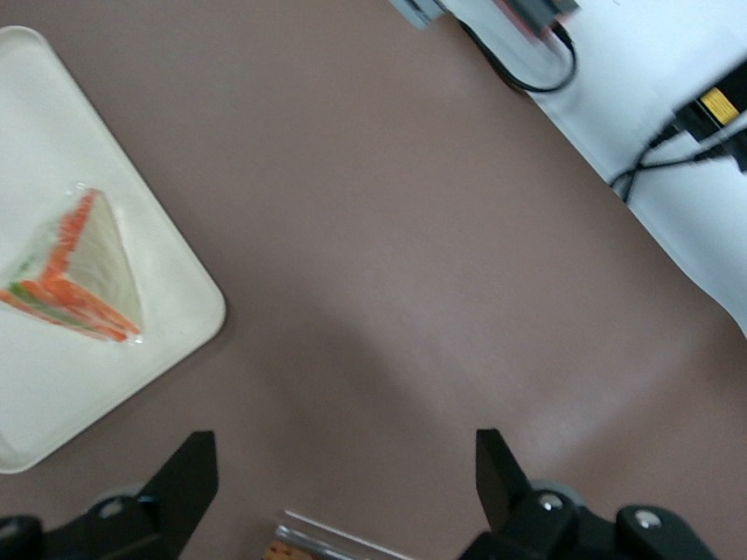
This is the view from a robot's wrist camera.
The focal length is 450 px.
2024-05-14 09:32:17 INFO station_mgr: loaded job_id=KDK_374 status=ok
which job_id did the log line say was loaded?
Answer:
The job_id loaded was KDK_374.
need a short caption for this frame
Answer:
A gripper's black fingers over a brown surface, with a wrapped sandwich on a white tray.
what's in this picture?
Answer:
A brown surface with a wrapped triangular sandwich on a white tray at left, black gripper fingers along the bottom, and dark cables on a white surface at upper right.
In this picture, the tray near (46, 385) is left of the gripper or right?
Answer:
left
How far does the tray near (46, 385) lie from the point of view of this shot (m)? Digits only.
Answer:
0.427
